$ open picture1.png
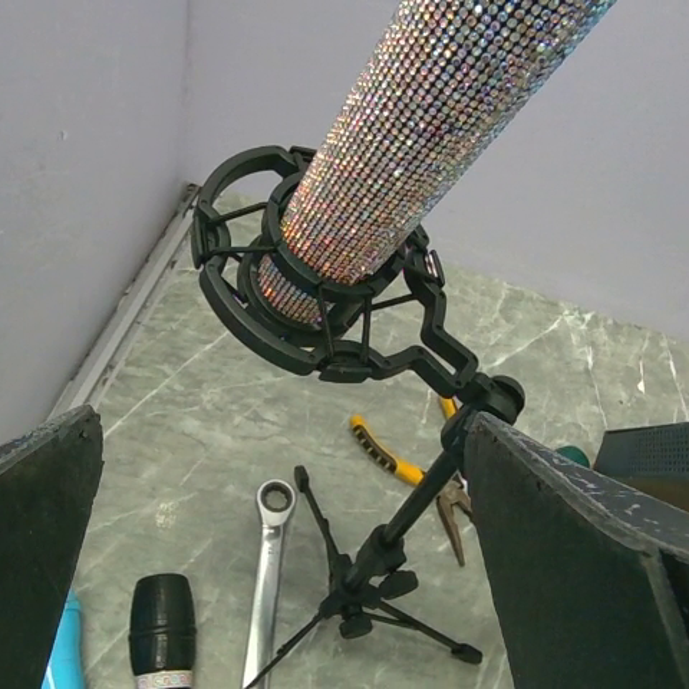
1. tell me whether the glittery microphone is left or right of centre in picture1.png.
right
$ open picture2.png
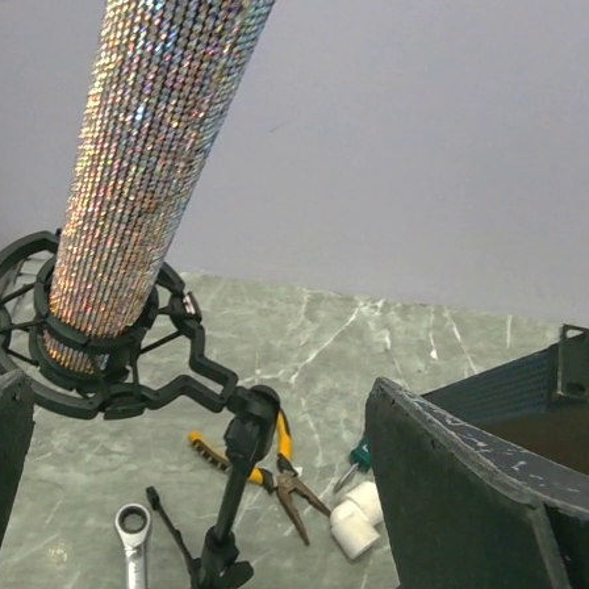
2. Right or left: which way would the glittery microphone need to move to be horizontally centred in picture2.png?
right
